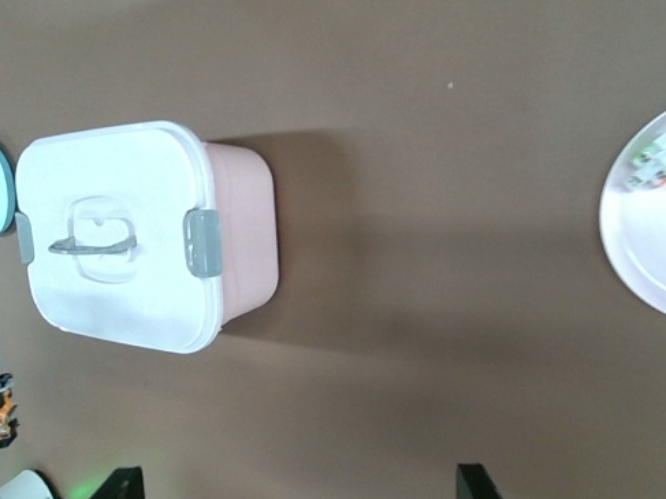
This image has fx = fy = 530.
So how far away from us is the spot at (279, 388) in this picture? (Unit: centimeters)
approximately 68.6 cm
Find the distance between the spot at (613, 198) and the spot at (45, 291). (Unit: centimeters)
approximately 64.8 cm
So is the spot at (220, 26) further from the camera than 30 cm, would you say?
yes
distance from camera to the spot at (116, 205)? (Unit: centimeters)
approximately 57.6 cm
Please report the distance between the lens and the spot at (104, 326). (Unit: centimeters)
approximately 61.3 cm
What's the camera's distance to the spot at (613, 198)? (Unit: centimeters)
approximately 44.6 cm
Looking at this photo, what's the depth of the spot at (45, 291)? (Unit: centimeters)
approximately 66.8 cm
